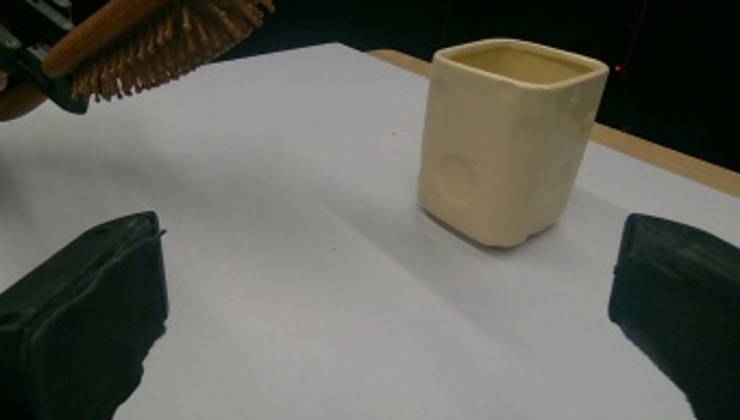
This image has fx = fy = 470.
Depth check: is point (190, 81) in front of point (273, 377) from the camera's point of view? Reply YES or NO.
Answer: NO
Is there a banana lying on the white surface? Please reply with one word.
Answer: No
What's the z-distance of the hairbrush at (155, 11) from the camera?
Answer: Roughly 211 millimetres
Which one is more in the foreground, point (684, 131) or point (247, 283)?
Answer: Point (247, 283)
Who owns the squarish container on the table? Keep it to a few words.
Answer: Can't tell from the photo.
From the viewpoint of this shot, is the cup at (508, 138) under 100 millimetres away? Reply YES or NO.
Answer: NO
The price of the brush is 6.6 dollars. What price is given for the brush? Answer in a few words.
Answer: 6.6 dollars
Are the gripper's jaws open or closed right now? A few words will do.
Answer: The gripper is open.
